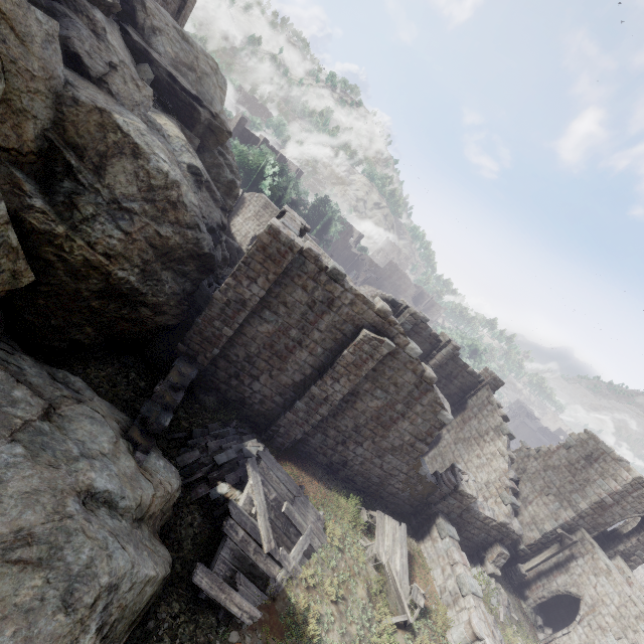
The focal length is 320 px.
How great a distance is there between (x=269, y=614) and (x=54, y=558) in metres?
5.85

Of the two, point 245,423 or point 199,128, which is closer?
point 245,423

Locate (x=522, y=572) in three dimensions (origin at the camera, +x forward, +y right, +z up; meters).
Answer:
(19.31, 12.04, -15.00)

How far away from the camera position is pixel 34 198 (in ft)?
24.9

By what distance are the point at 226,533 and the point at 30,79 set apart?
11.8 m

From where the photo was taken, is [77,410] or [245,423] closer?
[77,410]

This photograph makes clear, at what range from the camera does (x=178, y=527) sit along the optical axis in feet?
28.1

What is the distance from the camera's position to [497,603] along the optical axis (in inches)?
627

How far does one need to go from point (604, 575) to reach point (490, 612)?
7.62 meters

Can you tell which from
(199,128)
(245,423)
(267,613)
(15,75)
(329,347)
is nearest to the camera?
(15,75)

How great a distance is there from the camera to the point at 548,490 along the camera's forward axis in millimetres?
21406

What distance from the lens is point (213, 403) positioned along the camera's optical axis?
12758 millimetres

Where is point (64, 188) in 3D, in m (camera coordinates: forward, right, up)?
(8.41, -6.71, 3.48)

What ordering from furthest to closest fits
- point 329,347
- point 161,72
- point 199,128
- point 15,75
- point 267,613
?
point 199,128, point 161,72, point 329,347, point 267,613, point 15,75

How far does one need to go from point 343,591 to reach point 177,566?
582 centimetres

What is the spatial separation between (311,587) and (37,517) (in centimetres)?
802

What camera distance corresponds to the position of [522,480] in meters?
23.4

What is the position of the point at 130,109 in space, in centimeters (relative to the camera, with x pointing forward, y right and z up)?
(1008, -600, 666)

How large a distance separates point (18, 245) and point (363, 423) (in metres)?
12.7

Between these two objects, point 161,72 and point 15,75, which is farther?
point 161,72

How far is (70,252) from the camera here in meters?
8.41

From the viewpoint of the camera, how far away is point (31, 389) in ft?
24.6

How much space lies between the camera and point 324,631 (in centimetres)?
900
